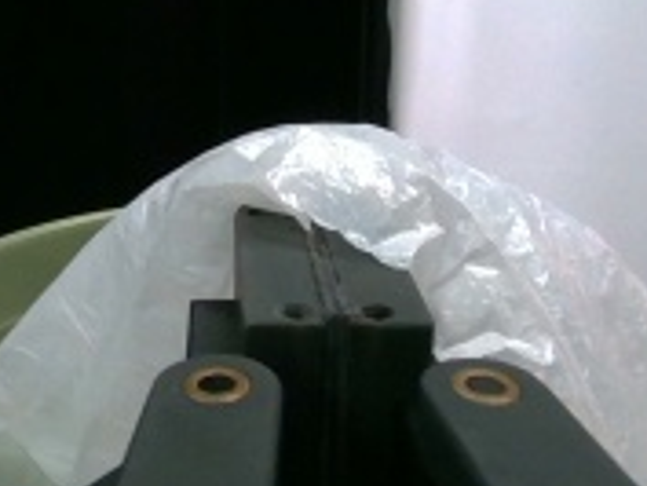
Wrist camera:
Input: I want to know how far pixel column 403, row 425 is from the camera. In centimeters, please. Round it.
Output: Maybe 8cm.
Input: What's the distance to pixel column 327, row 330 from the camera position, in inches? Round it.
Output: I'd say 3in.
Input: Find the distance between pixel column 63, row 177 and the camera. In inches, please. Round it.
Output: Roughly 57in.
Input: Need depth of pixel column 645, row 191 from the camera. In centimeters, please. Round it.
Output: It's about 185cm away.
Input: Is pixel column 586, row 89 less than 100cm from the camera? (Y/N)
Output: N
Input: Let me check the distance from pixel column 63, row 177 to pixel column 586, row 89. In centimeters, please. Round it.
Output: Straight line: 115cm.
